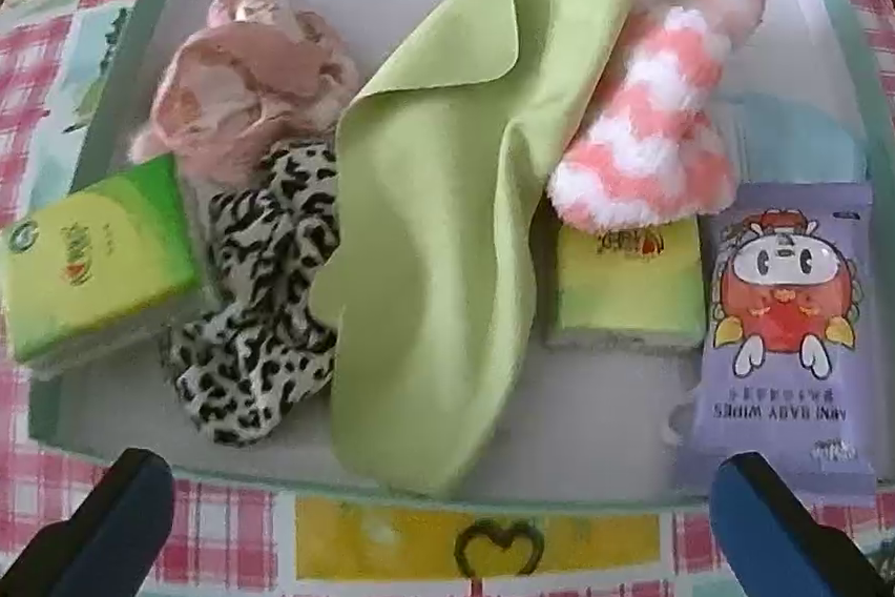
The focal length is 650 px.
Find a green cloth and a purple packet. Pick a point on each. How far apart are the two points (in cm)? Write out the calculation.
Green cloth: pixel (456, 134), depth ≈ 17.8 cm
Purple packet: pixel (789, 379), depth ≈ 16.2 cm
Offset in the image plane ≈ 11.7 cm
Depth offset = 17.8 - 16.2 = 1.6 cm
Straight-line distance = √(offset in the image plane² + depth offset²) = √(11.7² + 1.6²) = 11.8 cm
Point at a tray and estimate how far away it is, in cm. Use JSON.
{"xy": [584, 436], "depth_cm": 18.8}
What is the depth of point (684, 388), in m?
0.191
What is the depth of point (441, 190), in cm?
17.8
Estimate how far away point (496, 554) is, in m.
0.179
